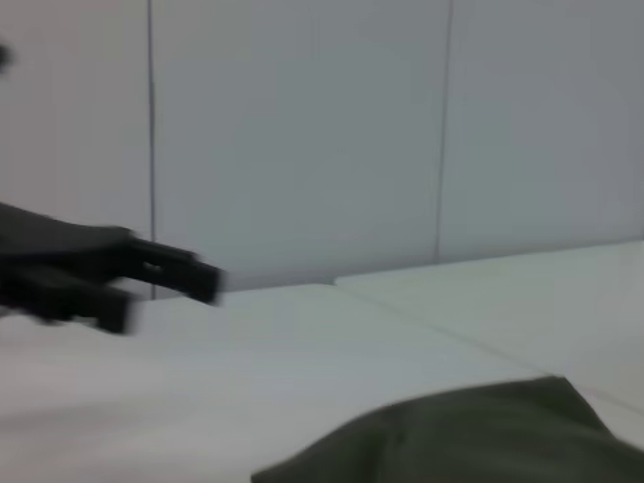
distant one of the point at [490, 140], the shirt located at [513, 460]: the point at [490, 140]
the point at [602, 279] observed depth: 40.5 inches
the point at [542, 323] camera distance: 32.4 inches
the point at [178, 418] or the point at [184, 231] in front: the point at [178, 418]
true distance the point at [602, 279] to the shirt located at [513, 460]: 22.6 inches
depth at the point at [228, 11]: 34.8 inches
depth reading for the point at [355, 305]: 34.5 inches
